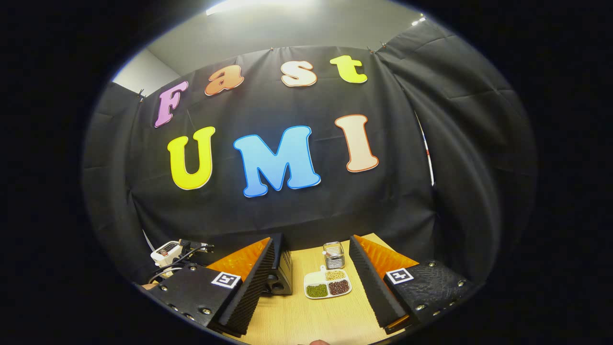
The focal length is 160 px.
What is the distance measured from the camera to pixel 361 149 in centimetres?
63.2

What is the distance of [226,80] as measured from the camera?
22.34 inches

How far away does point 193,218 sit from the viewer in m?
0.593

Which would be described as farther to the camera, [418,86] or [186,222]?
[186,222]

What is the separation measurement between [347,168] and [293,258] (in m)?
0.532

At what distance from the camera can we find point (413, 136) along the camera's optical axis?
1.939 ft

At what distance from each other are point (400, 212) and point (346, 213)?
11.34 inches

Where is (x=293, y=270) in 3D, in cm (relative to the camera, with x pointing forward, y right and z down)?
(52.3, -5.9, 44.9)

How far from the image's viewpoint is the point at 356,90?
2.010ft

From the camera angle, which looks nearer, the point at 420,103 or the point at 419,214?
the point at 420,103

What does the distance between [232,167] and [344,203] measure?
20.77 inches

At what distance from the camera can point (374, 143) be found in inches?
25.11

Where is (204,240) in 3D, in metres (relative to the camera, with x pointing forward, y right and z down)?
(0.604, -0.547, 0.391)

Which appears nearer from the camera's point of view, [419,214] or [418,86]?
[418,86]

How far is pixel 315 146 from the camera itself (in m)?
0.626

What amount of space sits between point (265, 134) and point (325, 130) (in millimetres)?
257

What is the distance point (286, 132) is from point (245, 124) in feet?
0.611

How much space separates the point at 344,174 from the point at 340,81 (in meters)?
0.522

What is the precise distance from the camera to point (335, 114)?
61.8 cm

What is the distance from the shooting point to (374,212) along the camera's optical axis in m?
0.678

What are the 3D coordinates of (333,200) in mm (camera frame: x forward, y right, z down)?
(657, 115, 121)
